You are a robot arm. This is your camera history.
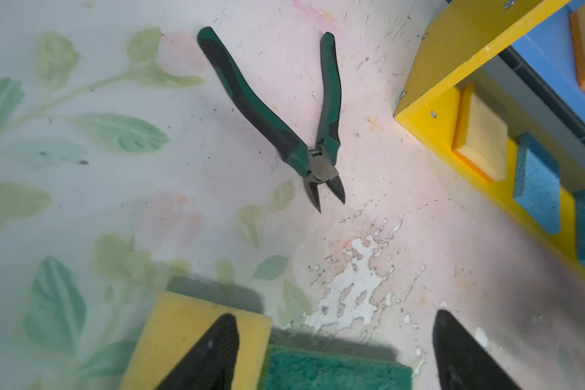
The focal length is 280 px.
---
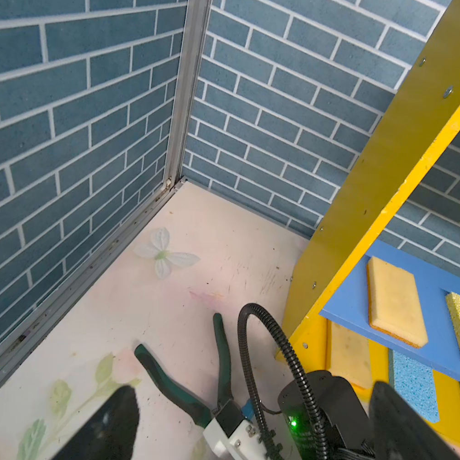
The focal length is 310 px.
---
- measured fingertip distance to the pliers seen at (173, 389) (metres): 0.361
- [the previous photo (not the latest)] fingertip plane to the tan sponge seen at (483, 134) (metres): 0.260
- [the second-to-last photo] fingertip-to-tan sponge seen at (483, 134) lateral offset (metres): 0.190 right
